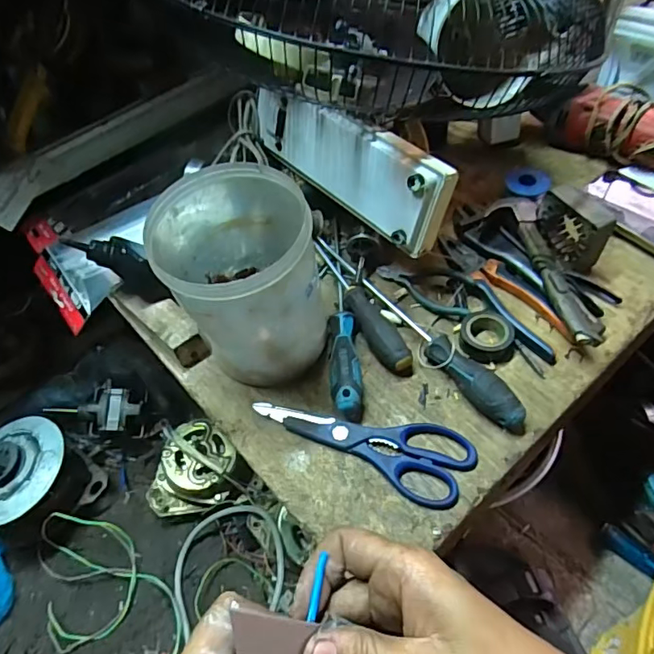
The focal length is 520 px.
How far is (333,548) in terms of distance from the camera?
0.250 m

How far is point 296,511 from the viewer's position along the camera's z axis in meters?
0.458

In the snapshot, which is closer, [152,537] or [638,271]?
[638,271]

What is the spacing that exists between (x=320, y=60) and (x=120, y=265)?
29.5 centimetres

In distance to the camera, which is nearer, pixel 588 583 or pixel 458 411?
pixel 458 411

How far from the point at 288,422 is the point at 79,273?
12.13 inches

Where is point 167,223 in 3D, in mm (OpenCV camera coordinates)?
(-140, -91, 455)

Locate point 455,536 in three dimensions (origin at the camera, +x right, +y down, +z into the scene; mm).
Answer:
(185, 302, 748)

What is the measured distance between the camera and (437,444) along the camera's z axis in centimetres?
48.1

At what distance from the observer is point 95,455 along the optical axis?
82.4 centimetres

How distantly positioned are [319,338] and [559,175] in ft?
1.348

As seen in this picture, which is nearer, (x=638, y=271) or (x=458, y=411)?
(x=458, y=411)

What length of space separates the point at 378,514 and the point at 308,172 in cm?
38.4

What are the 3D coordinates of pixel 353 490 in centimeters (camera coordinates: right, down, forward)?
(2.4, 14.7, 46.4)

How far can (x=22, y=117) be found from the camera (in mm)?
603

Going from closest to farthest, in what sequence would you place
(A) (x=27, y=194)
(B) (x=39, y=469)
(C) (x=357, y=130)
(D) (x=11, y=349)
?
(C) (x=357, y=130) < (A) (x=27, y=194) < (B) (x=39, y=469) < (D) (x=11, y=349)

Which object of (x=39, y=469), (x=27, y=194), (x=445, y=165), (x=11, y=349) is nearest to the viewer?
(x=445, y=165)

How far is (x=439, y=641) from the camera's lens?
21.9cm

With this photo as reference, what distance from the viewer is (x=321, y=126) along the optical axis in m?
0.567

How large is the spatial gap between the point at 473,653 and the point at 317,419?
11.61 inches

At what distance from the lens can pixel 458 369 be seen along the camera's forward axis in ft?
1.623

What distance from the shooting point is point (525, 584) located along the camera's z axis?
25.93 inches

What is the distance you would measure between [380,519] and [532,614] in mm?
342
